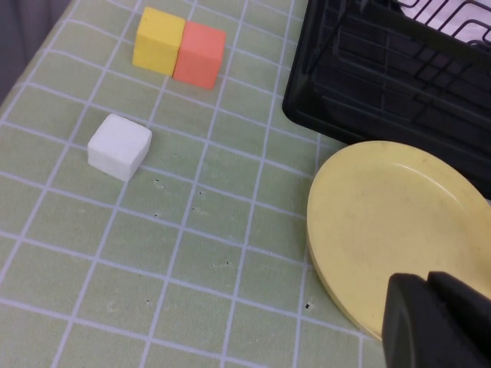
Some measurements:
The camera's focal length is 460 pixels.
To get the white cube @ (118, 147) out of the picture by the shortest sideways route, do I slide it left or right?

left

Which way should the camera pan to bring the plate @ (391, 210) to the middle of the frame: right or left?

right

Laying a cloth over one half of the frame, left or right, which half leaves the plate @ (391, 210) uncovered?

left

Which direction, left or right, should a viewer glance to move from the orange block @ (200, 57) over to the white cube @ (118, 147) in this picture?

left

